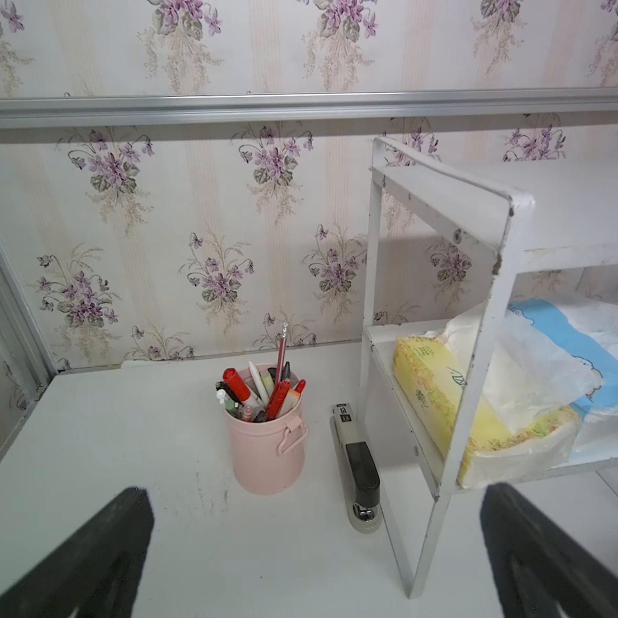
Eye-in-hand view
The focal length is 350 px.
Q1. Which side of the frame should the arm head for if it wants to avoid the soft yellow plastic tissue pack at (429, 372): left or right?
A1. left

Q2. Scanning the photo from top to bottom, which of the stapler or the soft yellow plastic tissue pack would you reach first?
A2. the soft yellow plastic tissue pack

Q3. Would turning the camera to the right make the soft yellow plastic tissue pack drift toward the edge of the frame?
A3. no

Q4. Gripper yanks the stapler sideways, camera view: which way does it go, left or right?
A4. left

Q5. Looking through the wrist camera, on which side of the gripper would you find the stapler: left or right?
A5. right

